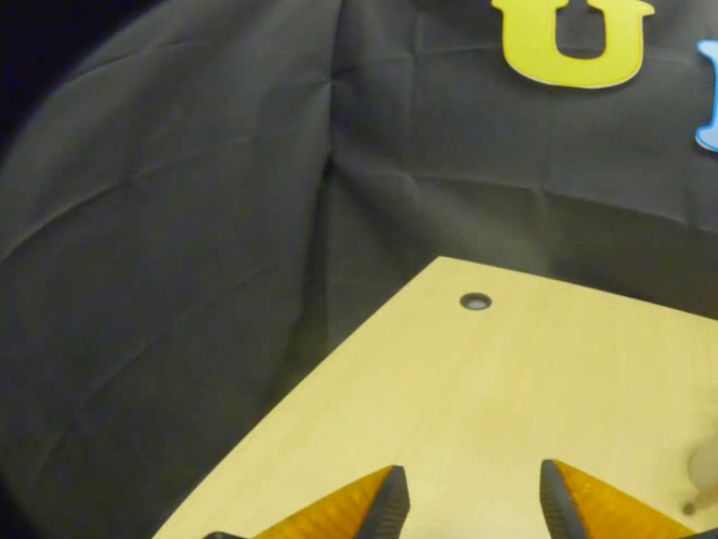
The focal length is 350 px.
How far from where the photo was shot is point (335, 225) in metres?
1.038

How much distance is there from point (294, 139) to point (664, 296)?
0.983 meters

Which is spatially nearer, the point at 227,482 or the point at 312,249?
the point at 227,482

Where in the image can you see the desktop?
(474, 302)

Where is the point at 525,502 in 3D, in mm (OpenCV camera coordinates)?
(149, 268, 240)

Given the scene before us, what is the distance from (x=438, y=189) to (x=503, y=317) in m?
0.419

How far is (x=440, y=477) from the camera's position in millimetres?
295

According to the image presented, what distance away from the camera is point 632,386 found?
0.345 meters

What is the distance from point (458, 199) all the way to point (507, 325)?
1.304 ft

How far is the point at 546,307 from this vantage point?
0.562 meters

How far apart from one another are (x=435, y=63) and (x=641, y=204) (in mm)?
616

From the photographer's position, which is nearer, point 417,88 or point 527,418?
point 527,418

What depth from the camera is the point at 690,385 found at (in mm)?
306

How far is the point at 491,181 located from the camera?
71.9 centimetres

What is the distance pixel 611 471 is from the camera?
0.790 ft

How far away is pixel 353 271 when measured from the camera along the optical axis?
1.044 meters

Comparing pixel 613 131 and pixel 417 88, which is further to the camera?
pixel 417 88

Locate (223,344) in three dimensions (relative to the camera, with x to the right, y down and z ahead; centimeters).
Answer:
(-34.9, 18.7, 79.4)
